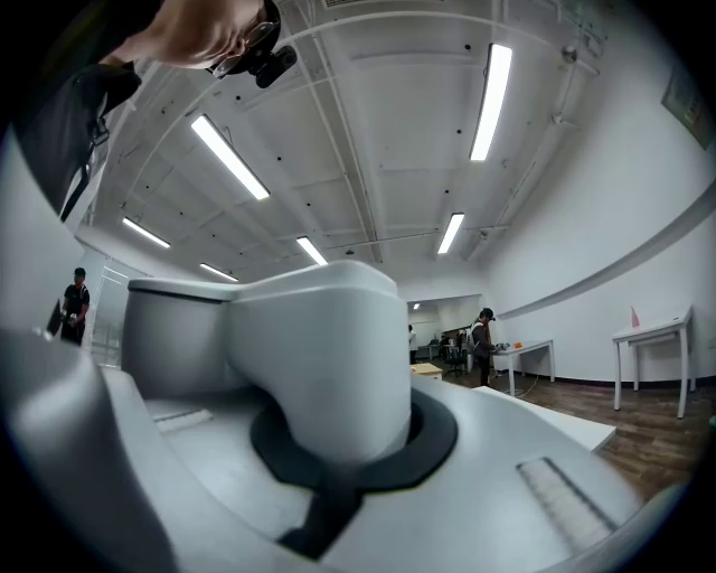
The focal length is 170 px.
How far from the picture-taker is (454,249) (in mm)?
3852

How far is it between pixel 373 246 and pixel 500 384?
3.950 m

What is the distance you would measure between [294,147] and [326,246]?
237.0 cm

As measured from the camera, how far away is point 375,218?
287.5 centimetres

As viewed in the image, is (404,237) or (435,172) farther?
(404,237)

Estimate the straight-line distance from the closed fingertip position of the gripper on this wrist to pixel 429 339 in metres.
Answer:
6.018

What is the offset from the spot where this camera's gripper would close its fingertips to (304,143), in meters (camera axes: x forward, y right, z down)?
(1.626, -0.733, -1.814)

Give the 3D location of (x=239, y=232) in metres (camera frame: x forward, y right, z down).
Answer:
(3.337, -2.865, -1.155)

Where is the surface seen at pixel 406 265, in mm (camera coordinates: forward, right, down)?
(4314, 1147, -418)

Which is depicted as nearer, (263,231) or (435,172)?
(435,172)

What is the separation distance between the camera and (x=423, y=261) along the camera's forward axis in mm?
4257

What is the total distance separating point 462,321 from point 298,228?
220.35 inches

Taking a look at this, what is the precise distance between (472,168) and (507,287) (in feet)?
8.019

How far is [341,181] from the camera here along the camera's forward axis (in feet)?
7.671

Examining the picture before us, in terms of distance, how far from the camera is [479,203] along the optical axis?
236.0cm

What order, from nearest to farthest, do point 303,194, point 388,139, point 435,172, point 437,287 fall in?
point 388,139
point 435,172
point 303,194
point 437,287

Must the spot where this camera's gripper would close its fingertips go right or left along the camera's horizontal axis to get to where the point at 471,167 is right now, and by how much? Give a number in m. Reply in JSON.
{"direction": "right", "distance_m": 1.473}

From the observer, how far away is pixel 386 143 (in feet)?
5.647

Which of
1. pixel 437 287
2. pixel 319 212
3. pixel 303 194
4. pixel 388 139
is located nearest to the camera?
pixel 388 139

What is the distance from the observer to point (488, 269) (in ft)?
11.398

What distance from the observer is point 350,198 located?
8.759 feet

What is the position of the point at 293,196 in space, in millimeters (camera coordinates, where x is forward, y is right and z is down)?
(2536, -1162, -1434)

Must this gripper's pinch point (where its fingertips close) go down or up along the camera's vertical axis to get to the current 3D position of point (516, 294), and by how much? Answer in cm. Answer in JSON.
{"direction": "down", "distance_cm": 20.0}

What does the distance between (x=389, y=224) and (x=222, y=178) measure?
3.134 m

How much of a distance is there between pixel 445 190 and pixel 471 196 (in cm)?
43.6

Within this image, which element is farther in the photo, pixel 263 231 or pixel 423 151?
pixel 263 231

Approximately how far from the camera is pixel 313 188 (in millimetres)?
2452
